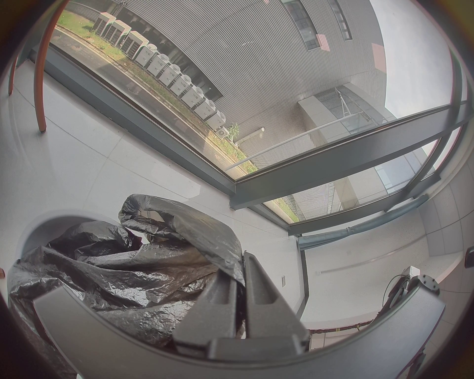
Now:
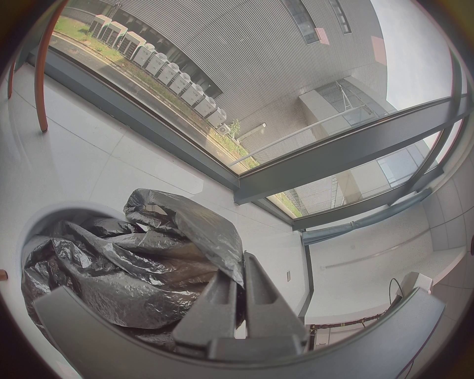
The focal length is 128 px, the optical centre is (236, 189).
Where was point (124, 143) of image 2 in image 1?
[121, 146]
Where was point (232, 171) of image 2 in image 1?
[229, 176]
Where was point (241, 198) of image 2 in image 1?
[237, 204]
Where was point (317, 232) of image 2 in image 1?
[313, 237]
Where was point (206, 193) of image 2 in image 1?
[202, 198]
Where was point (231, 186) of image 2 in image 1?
[228, 192]
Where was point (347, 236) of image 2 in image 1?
[343, 241]
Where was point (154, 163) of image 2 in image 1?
[150, 167]
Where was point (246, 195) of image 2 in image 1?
[243, 200]
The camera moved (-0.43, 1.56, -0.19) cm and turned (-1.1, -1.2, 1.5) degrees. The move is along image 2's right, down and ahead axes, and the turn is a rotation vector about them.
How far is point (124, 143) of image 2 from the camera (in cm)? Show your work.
Match in image 1: (121, 146)
Lens distortion: too large to triangulate
Estimated depth: about 33.7 cm
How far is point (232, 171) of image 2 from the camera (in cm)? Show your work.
Match in image 1: (229, 176)
Lens distortion: small
Without the rotation = (229, 176) rotated by (1.1, 1.2, -1.5) degrees = (231, 174)
Disparity in y = 174 - 171 = 3 px, too small to triangulate
Estimated depth: about 76.6 cm
